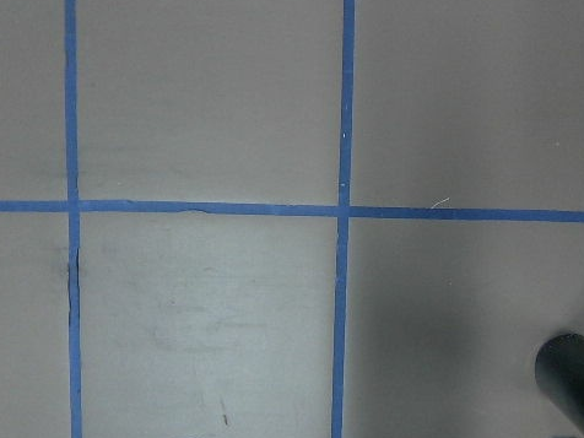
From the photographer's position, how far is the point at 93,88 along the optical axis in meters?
0.517

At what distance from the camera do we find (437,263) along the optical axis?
50.1cm

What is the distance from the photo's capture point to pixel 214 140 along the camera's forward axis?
511mm

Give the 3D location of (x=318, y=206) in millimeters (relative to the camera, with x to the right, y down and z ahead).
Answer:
(24, -11, 507)

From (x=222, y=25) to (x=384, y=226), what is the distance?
0.225 m

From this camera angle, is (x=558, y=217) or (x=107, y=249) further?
(x=107, y=249)

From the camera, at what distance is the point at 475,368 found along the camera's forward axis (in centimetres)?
50.3

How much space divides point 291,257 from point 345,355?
0.337 feet

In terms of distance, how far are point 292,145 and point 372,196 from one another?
0.084 metres

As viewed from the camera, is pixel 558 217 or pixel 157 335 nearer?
pixel 558 217

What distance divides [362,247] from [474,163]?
123mm

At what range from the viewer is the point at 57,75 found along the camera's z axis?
51.9cm

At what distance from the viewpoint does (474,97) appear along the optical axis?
1.615 ft

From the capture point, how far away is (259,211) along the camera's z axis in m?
0.510

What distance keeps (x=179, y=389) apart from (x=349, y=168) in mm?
255

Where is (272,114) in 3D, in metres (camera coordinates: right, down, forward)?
(-0.016, -0.091, 0.506)

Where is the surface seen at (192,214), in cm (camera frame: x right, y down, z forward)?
(-8.9, -0.4, 51.6)

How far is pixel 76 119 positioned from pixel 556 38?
0.425 metres

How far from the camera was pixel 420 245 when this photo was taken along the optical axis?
502mm

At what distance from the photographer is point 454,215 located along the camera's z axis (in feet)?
1.634
